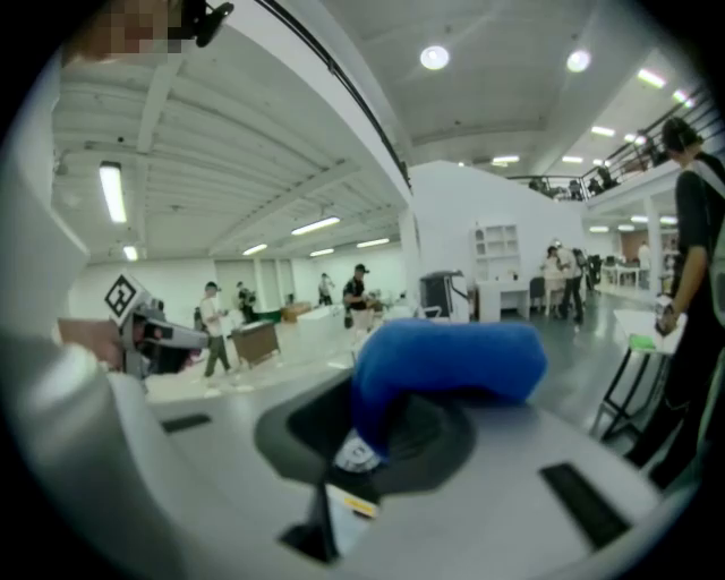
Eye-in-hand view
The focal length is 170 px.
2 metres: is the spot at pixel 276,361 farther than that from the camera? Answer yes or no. Yes
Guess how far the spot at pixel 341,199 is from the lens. Approx. 2.90 metres
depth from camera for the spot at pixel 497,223 Approx. 2.88 metres
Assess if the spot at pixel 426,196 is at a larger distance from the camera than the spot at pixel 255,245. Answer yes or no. No
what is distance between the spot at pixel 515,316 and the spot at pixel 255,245 Approx. 6.83 metres
